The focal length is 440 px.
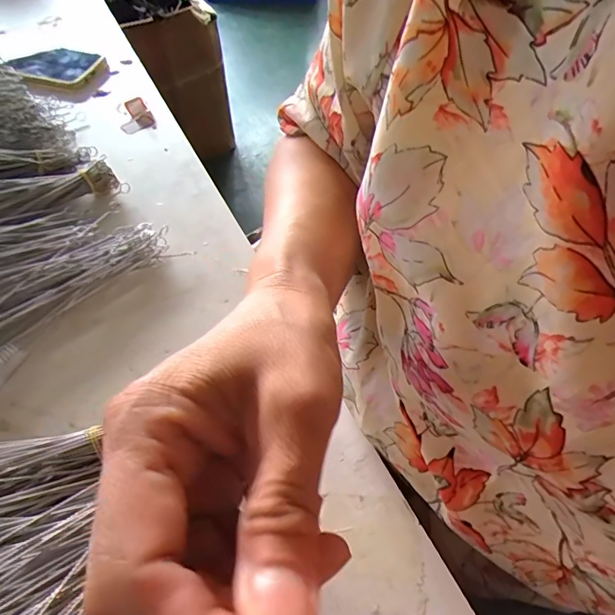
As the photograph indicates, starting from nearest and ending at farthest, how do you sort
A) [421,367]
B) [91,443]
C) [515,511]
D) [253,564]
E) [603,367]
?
1. [253,564]
2. [603,367]
3. [421,367]
4. [515,511]
5. [91,443]

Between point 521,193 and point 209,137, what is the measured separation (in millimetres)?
1450

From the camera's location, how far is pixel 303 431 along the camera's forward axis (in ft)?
0.380

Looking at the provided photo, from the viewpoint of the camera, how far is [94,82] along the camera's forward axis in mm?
536

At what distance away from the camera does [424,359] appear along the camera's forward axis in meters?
0.195

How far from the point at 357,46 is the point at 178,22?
124.6 centimetres

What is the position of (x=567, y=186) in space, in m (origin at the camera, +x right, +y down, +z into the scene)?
(0.080, -0.037, 0.135)

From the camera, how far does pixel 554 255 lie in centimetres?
14.2

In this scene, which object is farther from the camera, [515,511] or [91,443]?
[91,443]

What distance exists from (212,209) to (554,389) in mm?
345

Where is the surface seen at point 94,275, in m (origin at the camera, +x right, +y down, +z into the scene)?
(-0.173, -0.026, 0.358)

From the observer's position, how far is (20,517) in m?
0.241

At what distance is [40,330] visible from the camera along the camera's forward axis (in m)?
0.329

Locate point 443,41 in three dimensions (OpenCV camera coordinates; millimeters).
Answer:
(46, -91, 151)

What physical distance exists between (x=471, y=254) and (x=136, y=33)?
1332 millimetres

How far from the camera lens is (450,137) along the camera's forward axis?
0.163 metres

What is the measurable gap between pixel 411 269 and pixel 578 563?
174 millimetres

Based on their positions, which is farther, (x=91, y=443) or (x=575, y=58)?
(x=91, y=443)

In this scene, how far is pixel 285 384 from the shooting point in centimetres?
12.2

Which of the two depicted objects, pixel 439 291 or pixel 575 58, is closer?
pixel 575 58

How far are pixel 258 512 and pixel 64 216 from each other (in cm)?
37.1

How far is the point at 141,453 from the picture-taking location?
4.21 inches

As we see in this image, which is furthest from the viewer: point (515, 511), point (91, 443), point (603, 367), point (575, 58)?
point (91, 443)
